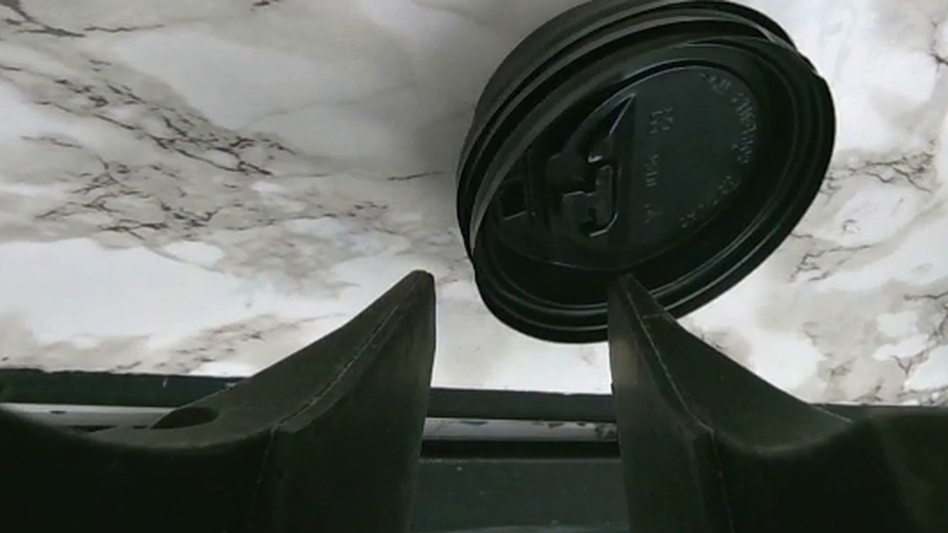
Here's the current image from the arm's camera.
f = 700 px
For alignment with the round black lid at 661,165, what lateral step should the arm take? 34 mm to the right
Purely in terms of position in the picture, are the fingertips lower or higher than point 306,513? higher
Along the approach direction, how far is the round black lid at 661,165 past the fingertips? 35 mm
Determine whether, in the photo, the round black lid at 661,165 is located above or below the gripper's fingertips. above
